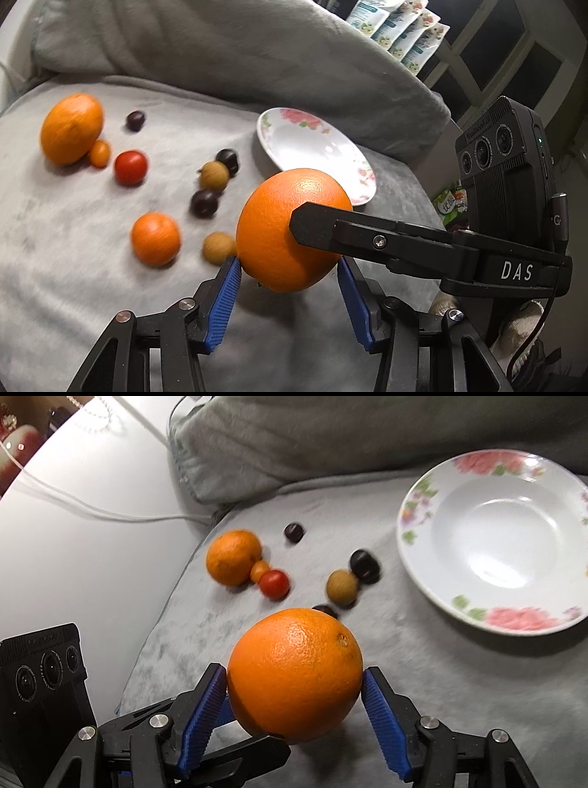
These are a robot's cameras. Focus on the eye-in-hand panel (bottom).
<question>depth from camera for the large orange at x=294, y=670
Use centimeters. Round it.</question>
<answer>10 centimeters</answer>
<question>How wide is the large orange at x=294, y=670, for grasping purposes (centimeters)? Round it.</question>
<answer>6 centimeters</answer>
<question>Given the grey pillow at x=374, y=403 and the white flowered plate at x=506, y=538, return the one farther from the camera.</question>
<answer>the grey pillow</answer>
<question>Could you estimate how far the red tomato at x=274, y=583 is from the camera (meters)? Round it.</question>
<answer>0.25 meters</answer>
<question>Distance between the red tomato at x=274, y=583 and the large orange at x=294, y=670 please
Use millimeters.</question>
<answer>163 millimeters</answer>
